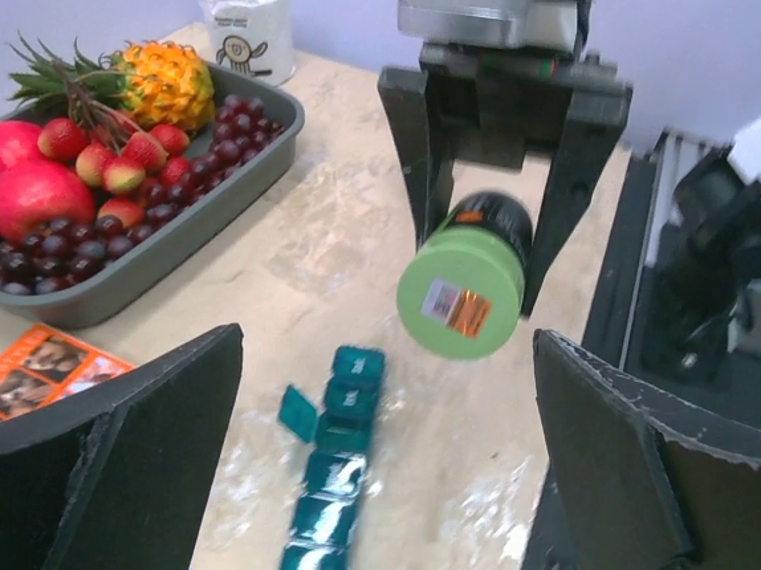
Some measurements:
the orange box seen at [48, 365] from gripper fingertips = 353 mm
